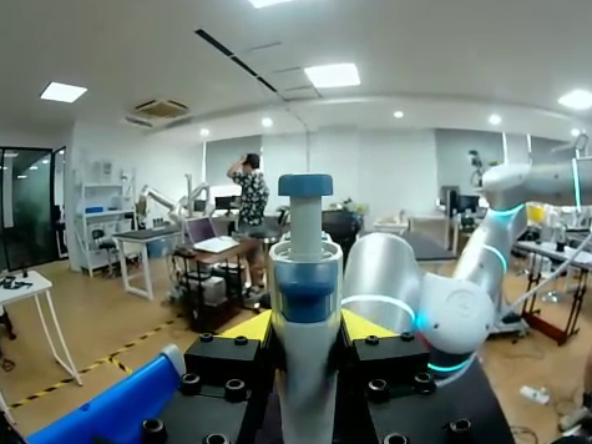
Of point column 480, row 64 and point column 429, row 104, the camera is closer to point column 480, row 64.
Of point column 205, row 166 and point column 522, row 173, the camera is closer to point column 522, row 173.
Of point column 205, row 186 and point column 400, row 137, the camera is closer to point column 205, row 186.
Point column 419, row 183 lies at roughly 4.85 metres from the camera.
